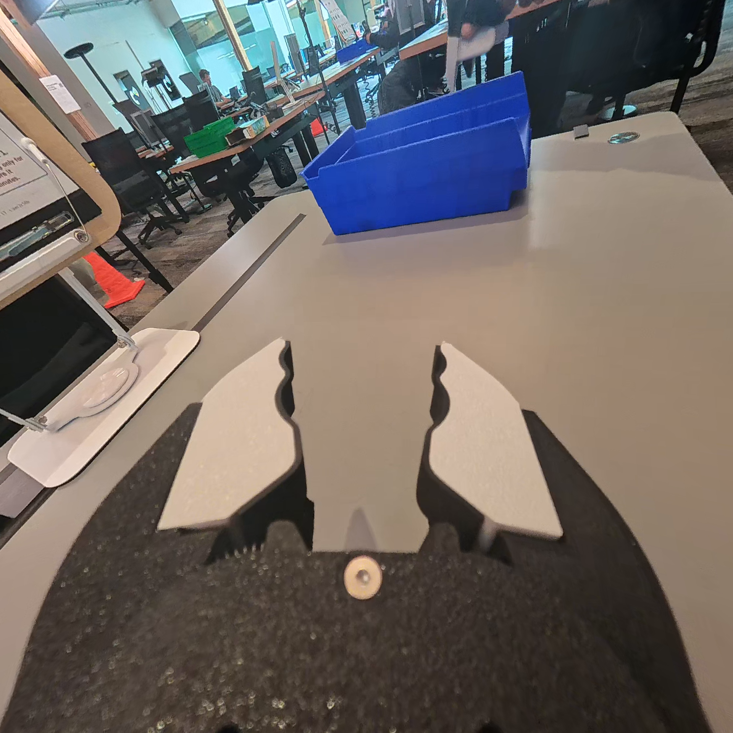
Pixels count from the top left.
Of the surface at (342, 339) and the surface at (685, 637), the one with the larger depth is the surface at (342, 339).
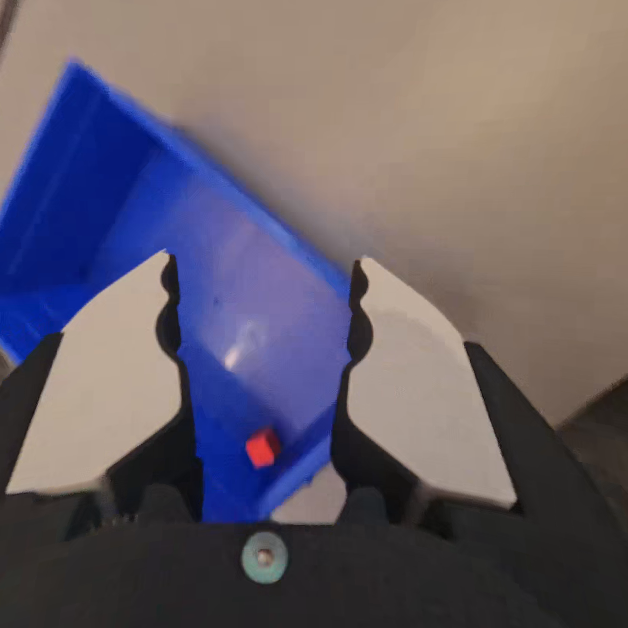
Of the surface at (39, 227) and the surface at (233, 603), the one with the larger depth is the surface at (39, 227).
